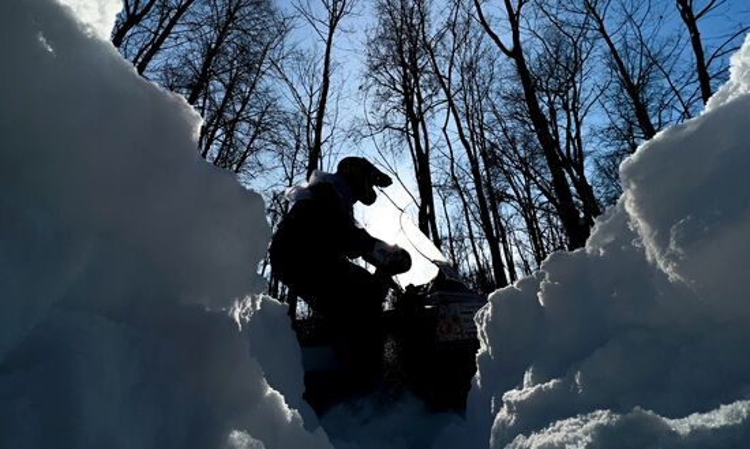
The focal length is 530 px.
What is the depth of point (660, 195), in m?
1.434
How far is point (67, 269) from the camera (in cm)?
112.4
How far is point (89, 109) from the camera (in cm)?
122.8
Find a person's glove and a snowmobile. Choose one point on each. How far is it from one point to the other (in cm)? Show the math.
Person's glove: pixel (389, 258), depth: about 273.2 cm
Snowmobile: pixel (408, 345), depth: about 290.7 cm
Difference across the image: about 50.1 cm
Depth difference = 290.7 - 273.2 = 17.5 cm
Distance = sqrt(difference across the image^2 + depth difference^2) = sqrt(50.1^2 + 17.5^2) = 53.1 cm
